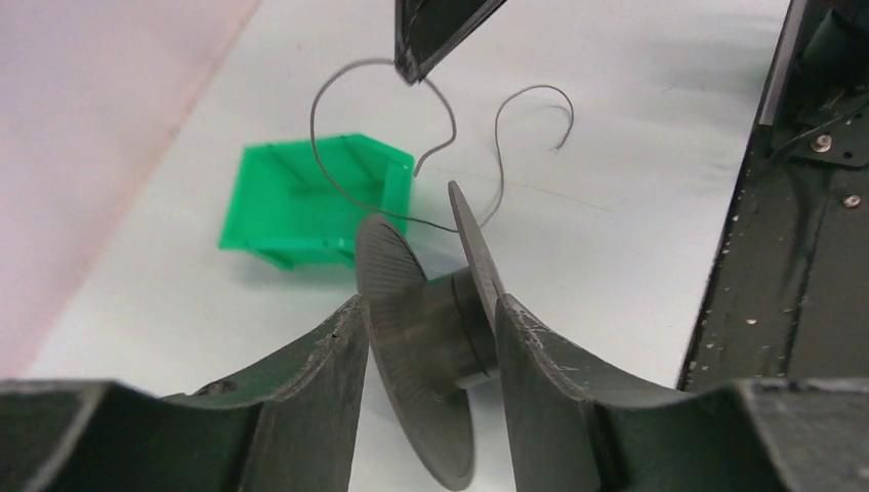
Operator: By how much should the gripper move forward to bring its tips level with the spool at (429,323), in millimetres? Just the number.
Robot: 67
